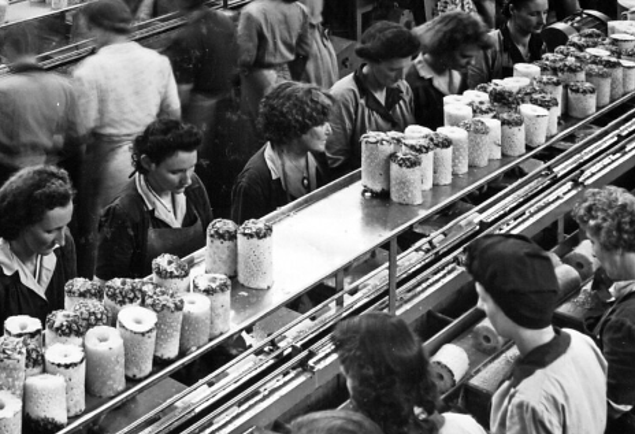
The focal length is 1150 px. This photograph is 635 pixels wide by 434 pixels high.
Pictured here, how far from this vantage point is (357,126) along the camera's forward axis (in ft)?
14.8

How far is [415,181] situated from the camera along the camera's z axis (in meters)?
3.52

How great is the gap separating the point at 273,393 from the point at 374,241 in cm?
56

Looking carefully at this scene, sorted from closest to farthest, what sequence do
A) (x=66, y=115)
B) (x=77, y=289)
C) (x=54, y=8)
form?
(x=77, y=289) < (x=66, y=115) < (x=54, y=8)

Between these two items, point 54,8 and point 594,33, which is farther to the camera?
point 54,8

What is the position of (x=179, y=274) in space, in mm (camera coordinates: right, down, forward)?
(-357, 149, 2980)

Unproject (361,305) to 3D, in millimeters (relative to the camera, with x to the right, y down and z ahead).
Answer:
(131, 261, 3386)

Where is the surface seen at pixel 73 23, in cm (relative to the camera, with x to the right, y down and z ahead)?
(-130, -102, 611)

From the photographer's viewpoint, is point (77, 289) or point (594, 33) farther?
point (594, 33)

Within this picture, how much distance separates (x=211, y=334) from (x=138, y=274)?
84 centimetres

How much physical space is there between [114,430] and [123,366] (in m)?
0.16

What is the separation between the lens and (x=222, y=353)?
9.97 ft

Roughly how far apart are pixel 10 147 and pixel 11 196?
1.60 m

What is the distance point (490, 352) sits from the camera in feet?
11.1

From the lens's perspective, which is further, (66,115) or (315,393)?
(66,115)

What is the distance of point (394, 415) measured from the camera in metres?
2.36

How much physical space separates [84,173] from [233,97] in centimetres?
104

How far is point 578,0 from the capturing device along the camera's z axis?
8.18 meters

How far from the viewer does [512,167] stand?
407 centimetres

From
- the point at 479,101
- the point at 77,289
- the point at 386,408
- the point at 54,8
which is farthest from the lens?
the point at 54,8

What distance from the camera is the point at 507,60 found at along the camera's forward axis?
547 centimetres

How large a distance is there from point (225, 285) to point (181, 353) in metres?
0.21

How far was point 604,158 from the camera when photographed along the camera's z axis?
4507 millimetres
